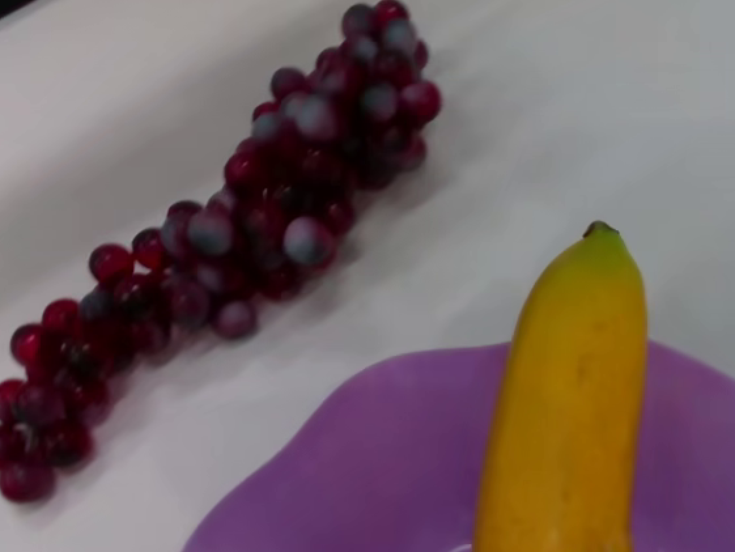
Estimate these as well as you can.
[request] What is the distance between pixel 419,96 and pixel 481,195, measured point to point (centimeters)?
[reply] Approx. 6 centimeters
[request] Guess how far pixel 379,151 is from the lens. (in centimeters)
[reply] Approx. 32 centimeters
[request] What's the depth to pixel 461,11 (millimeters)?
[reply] Approx. 438 millimeters
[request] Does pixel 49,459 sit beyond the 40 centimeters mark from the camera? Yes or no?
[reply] No
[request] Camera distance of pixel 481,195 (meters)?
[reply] Approx. 0.36 meters
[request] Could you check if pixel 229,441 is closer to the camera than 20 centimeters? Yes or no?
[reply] No
